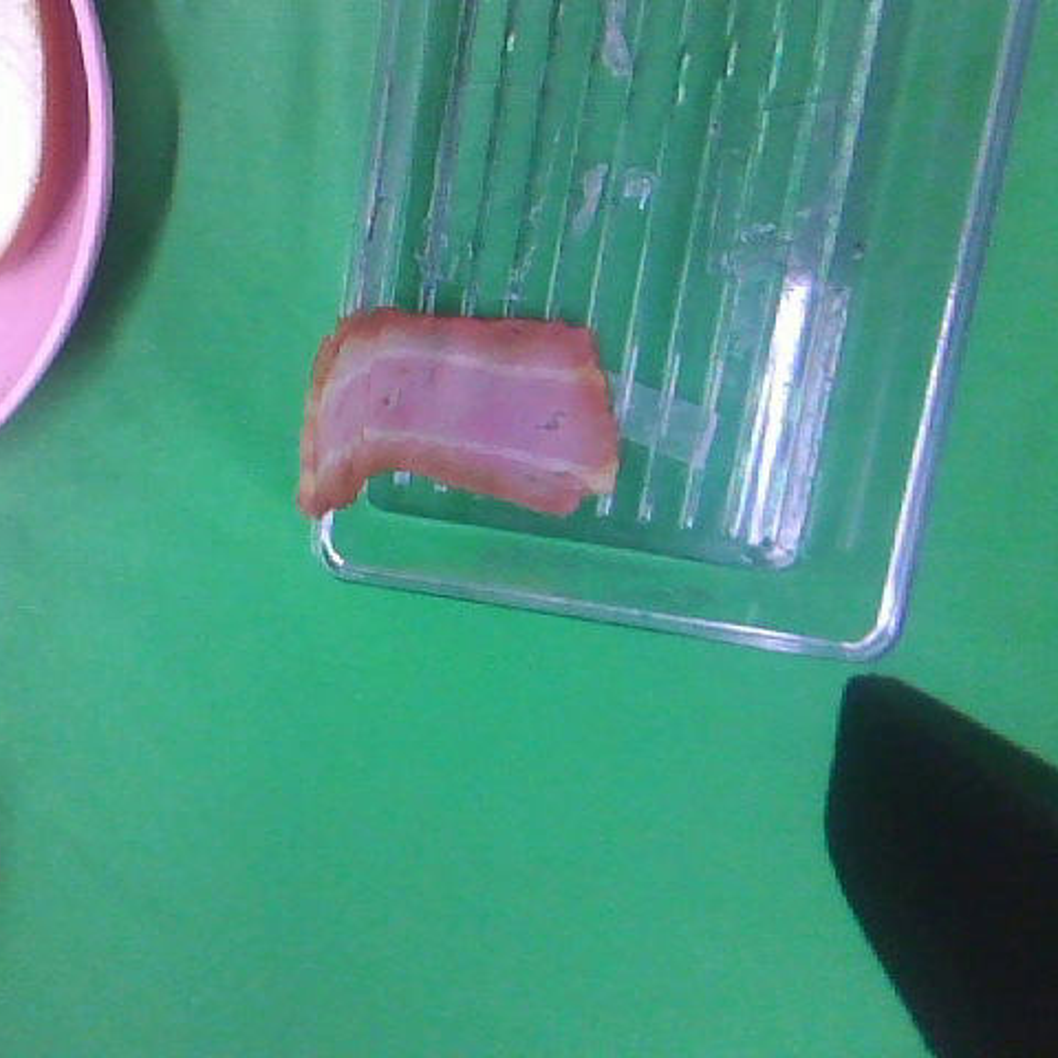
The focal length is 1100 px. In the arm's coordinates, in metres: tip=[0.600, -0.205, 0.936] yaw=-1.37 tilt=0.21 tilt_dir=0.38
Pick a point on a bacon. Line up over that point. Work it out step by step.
Bacon: pixel (479, 406)
Going straight down, the gripper lands at: (398, 498)
Gap right in the image ≈ 0.021 m
Gap up in the image ≈ 0.026 m
Image right, in the arm's axes = (cos(yaw), sin(yaw)) = (cos(-1.37), sin(-1.37)) = (0.199, -0.980)
Image up, in the arm's axes = (-sin(yaw), cos(yaw)) = (0.980, 0.199)
Move = gap right × image right + gap up × image up = 0.021 × (0.199, -0.980) + 0.026 × (0.980, 0.199) = (0.030, -0.015) m
Target = tip + move = (0.600, -0.205) + (0.030, -0.015) = (0.630, -0.220) m
Length of the move = √(0.030² + (-0.015)²) = 0.034 m
Lined up to begin with (within 0.02 m)? 0.034 ≥ 0.02, so no
